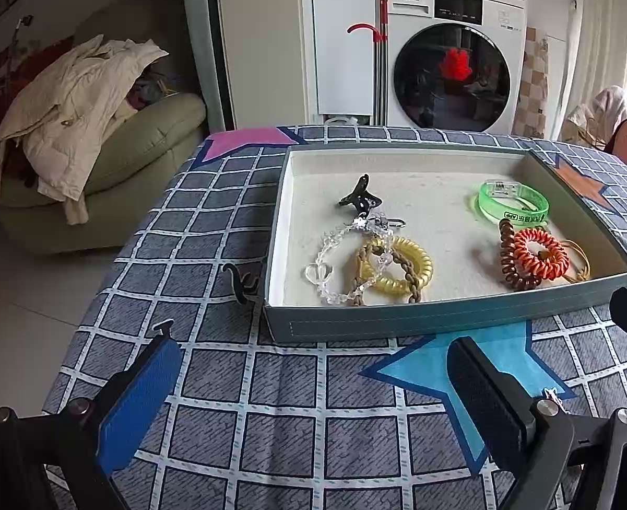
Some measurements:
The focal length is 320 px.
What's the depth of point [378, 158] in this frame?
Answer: 0.331 m
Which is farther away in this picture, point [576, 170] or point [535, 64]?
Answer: point [535, 64]
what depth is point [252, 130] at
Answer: 0.463 m
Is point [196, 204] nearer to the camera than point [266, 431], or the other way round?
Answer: point [266, 431]
